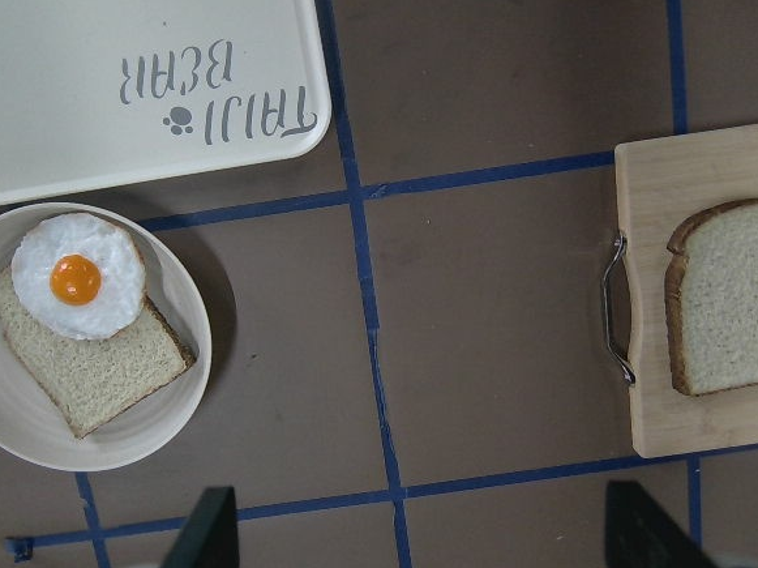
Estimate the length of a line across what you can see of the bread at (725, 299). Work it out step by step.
True size ≈ 13.4 cm
Endpoints: (725, 204), (725, 389)
Size in the image = 389 − 204 = 185 px
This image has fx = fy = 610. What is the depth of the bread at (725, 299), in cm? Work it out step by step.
Depth = focal length × true size ÷ size in the image = 610 × 13.4 ÷ 185 = 44.2 cm
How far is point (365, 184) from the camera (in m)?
0.44
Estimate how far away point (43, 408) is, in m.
0.47
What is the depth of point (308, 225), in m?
0.44
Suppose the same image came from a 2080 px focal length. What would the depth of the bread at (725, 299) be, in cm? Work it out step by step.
Depth = focal length × true size ÷ size in the image = 2080 × 13.4 ÷ 185 = 150.7 cm
